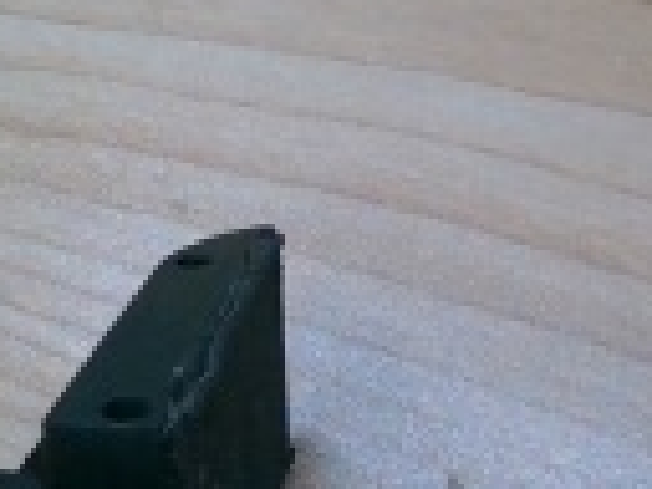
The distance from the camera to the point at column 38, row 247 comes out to 12.8 cm.
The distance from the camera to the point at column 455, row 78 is 13.8 cm.
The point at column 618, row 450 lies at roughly 10.6 cm from the camera.
